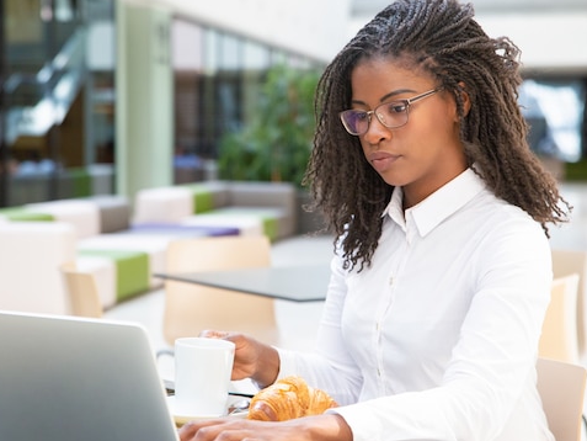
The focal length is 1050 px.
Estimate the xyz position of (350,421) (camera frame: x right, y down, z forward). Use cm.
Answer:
(7, 25, 132)

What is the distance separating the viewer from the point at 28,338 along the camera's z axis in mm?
1180

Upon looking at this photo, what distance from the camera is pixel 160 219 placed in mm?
10613

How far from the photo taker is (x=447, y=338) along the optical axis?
1.59 m

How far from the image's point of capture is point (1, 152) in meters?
11.1

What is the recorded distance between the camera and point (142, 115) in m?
14.0

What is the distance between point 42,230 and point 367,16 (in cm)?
1811

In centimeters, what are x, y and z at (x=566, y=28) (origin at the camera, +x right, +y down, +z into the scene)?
(611, -428, 2354)

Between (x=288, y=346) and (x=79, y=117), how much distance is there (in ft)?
30.2

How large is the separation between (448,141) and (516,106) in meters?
0.12

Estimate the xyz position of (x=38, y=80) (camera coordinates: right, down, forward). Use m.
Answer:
(-2.89, -1.59, 11.82)

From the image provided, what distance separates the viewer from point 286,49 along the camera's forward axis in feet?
64.9

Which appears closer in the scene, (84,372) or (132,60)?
(84,372)

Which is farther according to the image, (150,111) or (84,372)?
(150,111)

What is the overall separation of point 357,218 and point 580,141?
1146 inches

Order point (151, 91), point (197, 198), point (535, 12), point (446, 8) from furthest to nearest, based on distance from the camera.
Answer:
point (535, 12) → point (151, 91) → point (197, 198) → point (446, 8)

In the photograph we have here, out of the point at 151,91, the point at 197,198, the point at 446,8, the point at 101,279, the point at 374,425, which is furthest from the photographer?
the point at 151,91

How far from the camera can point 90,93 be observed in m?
13.1

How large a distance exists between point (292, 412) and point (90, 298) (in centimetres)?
214

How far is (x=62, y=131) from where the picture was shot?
1241 centimetres

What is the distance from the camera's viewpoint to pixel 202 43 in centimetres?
1570

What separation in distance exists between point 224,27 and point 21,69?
203 inches
